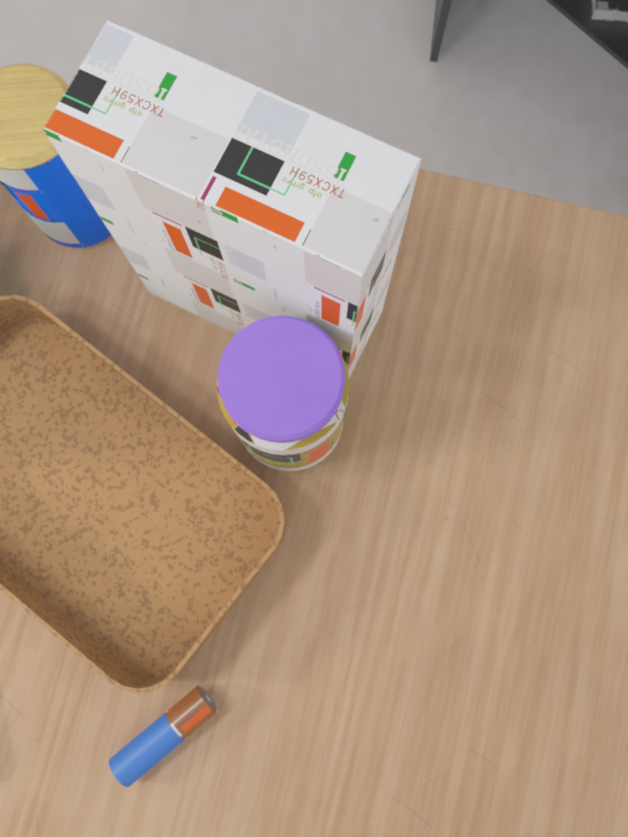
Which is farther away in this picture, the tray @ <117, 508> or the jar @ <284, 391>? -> The tray
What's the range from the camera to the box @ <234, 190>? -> Approximately 32.5cm
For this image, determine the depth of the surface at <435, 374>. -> Approximately 53.1cm
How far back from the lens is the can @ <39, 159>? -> Approximately 43.1cm
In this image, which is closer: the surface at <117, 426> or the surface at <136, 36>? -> The surface at <136, 36>
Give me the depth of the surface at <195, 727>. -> Approximately 47.5cm
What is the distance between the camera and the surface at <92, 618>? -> Approximately 49.9cm
